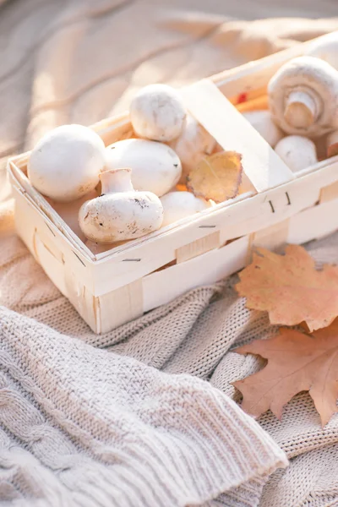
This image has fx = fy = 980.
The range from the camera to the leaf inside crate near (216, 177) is 634 millimeters.
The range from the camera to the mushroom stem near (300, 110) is 657 millimeters.
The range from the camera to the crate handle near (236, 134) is 659 millimeters.
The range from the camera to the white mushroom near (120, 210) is 579 millimeters.
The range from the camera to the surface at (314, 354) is 607 millimeters.
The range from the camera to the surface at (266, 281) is 634 millimeters.
